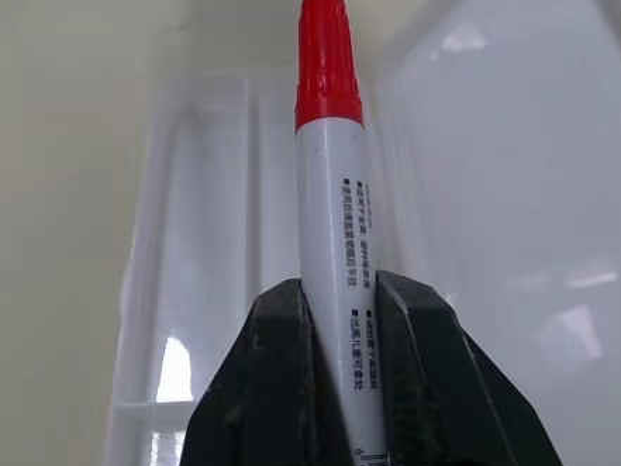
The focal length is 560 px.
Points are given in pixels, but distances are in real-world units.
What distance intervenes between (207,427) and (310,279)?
0.033 meters

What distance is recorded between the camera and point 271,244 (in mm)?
188

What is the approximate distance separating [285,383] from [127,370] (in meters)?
0.115

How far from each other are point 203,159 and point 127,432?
0.327 ft

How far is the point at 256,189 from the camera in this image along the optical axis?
0.655 ft

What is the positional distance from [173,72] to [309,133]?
0.492 ft

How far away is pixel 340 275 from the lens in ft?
0.290

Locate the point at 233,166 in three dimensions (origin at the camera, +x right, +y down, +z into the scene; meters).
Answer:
(-0.029, -0.024, 0.205)

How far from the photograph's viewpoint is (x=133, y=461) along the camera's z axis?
152mm

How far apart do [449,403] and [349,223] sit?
38mm

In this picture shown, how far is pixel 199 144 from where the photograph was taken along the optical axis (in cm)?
21.1

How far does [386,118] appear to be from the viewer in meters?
0.210

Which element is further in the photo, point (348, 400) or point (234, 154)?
point (234, 154)

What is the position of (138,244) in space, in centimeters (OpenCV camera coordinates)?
(-5.9, 0.4, 18.8)

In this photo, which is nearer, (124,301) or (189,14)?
(124,301)

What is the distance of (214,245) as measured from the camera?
0.188 metres

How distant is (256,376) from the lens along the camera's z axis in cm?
6.6

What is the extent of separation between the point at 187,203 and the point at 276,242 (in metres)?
0.036

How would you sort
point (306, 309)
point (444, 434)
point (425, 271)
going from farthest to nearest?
point (425, 271)
point (306, 309)
point (444, 434)

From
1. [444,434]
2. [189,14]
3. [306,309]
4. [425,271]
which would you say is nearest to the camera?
[444,434]

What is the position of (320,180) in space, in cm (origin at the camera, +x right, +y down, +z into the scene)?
(0.2, -0.9, 9.8)

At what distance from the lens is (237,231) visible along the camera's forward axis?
191 mm
